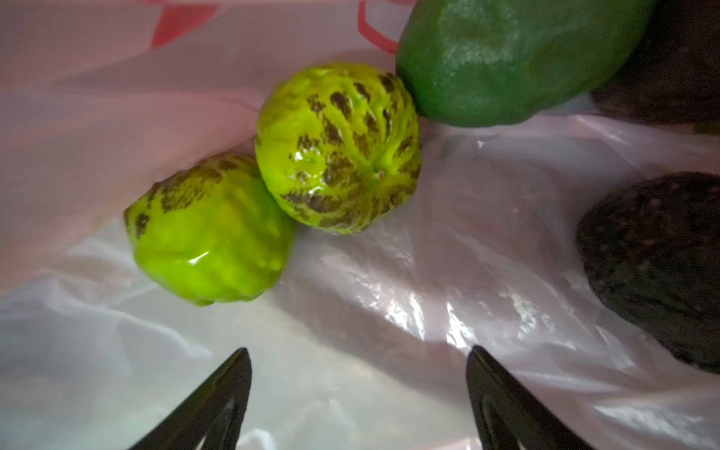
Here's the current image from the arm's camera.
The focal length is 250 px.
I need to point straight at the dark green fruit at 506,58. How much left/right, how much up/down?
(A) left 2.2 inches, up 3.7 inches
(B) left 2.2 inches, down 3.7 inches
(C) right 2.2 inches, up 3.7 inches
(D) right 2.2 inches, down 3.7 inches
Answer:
(C)
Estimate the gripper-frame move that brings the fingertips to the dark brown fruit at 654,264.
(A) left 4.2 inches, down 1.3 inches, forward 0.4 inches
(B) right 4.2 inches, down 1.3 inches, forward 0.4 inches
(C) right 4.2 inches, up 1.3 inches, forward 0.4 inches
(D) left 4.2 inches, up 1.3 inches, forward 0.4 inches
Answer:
(C)
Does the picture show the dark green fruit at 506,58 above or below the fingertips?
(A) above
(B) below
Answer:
(A)
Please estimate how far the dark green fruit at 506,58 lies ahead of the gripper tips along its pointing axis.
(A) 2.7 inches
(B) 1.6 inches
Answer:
(B)
